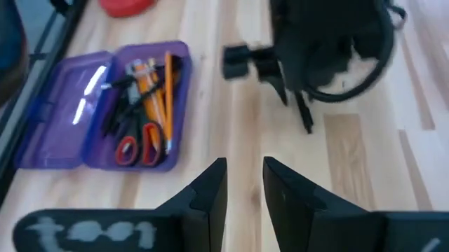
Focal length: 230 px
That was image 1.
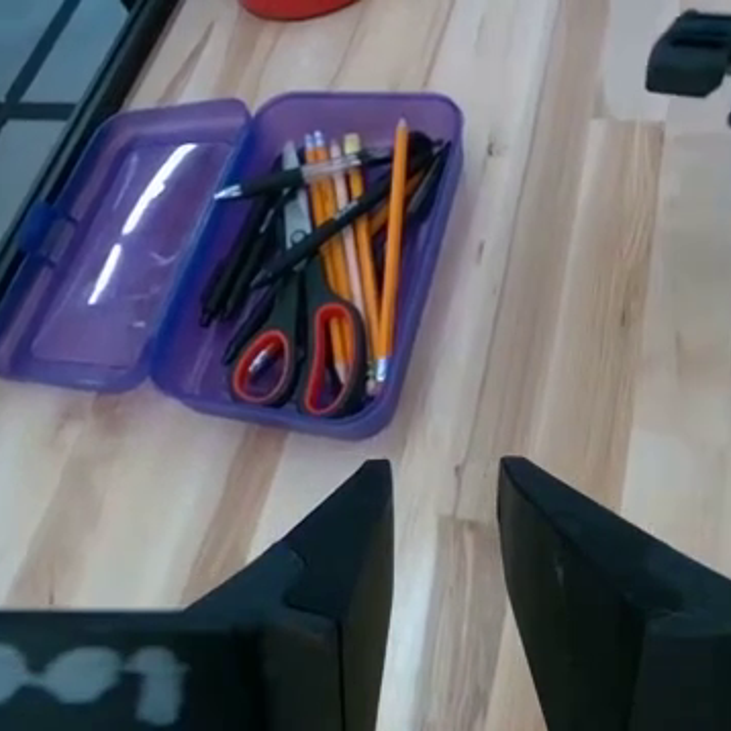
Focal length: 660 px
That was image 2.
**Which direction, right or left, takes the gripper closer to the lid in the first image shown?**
left

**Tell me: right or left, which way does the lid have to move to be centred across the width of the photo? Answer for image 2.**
right

